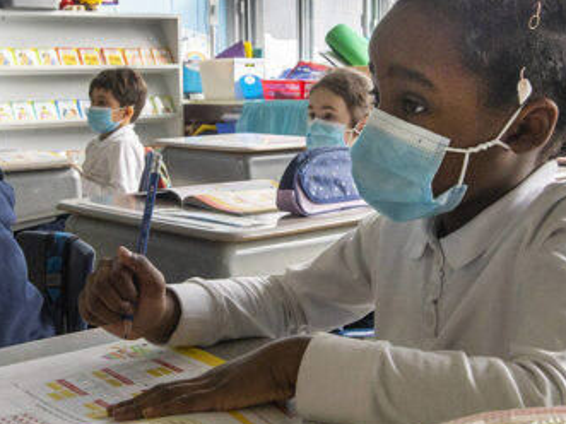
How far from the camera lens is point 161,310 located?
3.34 ft

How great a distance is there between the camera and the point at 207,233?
204cm

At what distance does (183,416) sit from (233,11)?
6.89 m

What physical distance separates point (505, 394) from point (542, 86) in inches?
14.7

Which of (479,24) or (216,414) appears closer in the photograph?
(216,414)

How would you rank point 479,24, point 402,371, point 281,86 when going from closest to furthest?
point 402,371 → point 479,24 → point 281,86

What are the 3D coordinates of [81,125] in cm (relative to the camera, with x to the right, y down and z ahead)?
(-151, -65, 642)

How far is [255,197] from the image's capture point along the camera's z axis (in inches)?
97.9

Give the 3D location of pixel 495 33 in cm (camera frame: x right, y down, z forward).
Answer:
(22, -19, 93)

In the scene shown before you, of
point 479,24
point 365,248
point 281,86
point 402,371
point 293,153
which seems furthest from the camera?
point 281,86

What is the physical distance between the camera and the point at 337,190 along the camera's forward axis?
2.38m

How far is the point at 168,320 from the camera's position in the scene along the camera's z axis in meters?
1.03

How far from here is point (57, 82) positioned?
6.33 metres

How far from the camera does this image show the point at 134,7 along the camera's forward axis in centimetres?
683

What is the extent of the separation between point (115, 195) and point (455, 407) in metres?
1.96

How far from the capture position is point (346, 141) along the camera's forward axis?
3.35 m

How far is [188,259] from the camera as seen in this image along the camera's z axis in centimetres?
215

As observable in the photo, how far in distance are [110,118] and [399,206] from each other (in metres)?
3.26

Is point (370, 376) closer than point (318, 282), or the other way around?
point (370, 376)

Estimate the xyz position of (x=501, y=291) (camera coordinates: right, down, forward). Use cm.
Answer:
(23, 9, 95)

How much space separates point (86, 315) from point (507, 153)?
1.70ft

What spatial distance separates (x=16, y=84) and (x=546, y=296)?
19.0 feet

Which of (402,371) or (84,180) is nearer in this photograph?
(402,371)
